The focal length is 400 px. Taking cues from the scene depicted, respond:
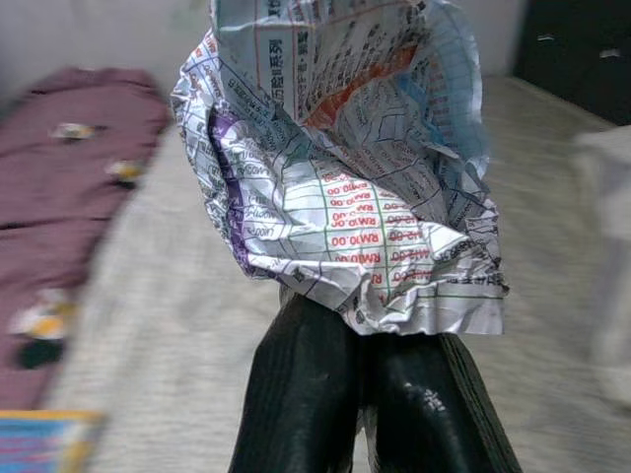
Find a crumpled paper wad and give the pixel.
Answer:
[344,168]

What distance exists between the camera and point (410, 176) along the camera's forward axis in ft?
0.32

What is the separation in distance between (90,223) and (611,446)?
2.811 ft

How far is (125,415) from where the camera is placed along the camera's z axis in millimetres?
480

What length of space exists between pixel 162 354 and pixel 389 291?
1.807ft

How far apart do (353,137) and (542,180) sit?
902mm

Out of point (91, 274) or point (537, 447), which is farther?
point (91, 274)

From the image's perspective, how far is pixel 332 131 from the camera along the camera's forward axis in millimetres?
91

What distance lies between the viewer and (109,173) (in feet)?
2.98

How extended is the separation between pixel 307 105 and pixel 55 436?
1.732ft

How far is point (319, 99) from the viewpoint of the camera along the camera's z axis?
88mm

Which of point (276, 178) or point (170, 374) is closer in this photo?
point (276, 178)

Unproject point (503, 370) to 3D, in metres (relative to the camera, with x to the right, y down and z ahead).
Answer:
(0.231, 0.167, 0.490)

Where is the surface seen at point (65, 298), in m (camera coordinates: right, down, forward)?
(-0.383, 0.100, 0.620)

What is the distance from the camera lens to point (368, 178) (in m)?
0.09

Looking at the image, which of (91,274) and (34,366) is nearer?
(34,366)

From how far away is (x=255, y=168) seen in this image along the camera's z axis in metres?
0.08

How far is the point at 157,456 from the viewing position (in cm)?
43.7
